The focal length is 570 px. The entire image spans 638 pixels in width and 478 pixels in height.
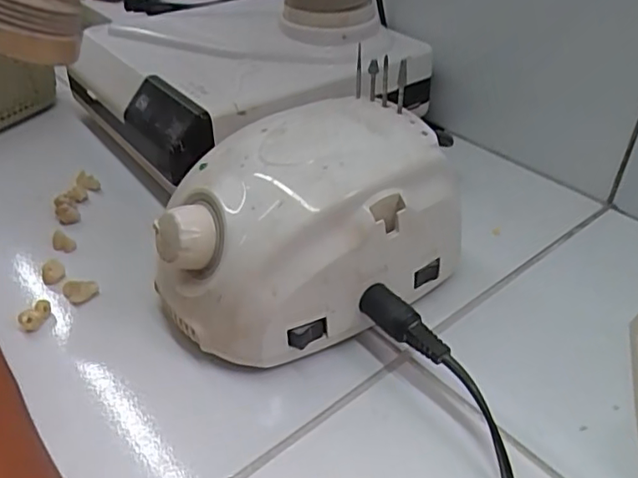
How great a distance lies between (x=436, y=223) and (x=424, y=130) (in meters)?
0.046

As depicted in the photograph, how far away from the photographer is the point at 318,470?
0.748 ft

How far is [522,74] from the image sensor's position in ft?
1.616

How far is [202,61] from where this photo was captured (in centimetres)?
39.4

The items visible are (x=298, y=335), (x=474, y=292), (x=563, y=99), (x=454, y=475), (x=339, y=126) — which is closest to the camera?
(x=454, y=475)

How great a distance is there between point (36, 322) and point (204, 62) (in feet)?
0.670

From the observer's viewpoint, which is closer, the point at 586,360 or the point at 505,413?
the point at 505,413

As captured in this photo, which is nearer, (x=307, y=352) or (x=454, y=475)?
(x=454, y=475)

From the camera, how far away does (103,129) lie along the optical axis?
1.360 ft

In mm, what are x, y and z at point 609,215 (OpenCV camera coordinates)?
(185, -15, 365)

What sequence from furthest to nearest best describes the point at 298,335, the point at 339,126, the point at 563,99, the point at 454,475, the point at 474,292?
1. the point at 563,99
2. the point at 474,292
3. the point at 339,126
4. the point at 298,335
5. the point at 454,475

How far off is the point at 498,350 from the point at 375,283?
0.229ft

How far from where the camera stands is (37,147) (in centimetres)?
46.4

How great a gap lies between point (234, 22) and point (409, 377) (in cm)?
29.5

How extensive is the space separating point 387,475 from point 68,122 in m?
0.388

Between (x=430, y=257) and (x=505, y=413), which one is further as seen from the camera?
(x=430, y=257)

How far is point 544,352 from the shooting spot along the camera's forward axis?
0.907 ft

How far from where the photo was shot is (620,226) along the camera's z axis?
1.171 ft

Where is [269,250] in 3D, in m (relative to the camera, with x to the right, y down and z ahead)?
(-0.021, 0.005, 0.239)

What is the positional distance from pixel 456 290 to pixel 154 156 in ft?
0.659

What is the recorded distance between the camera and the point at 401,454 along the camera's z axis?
233 mm

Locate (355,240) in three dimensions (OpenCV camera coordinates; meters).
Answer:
(0.016, 0.001, 0.250)

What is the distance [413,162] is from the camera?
262mm
